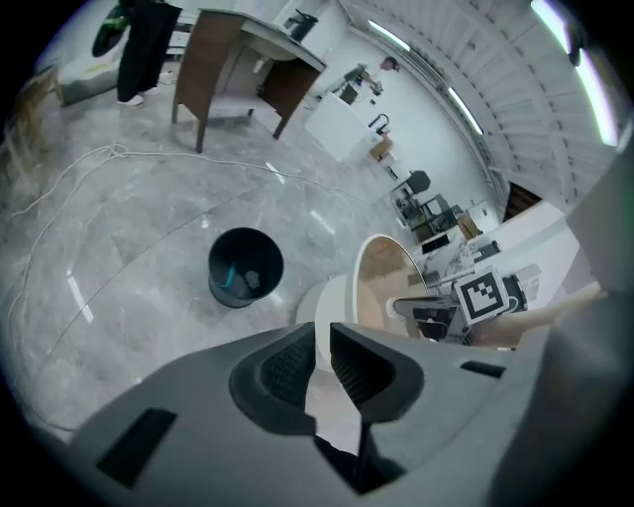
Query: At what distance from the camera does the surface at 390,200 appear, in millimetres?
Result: 2520 mm
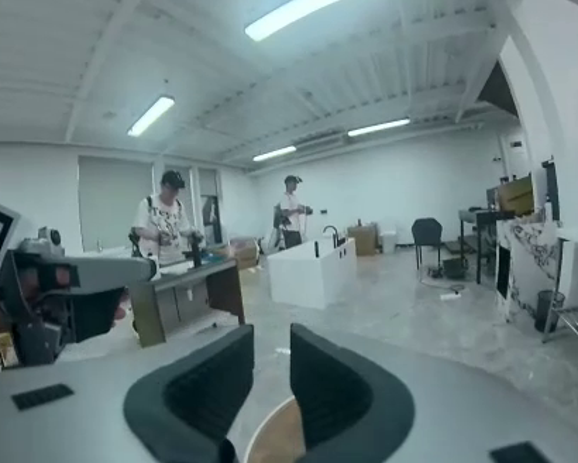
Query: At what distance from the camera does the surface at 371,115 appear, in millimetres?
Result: 3426 mm
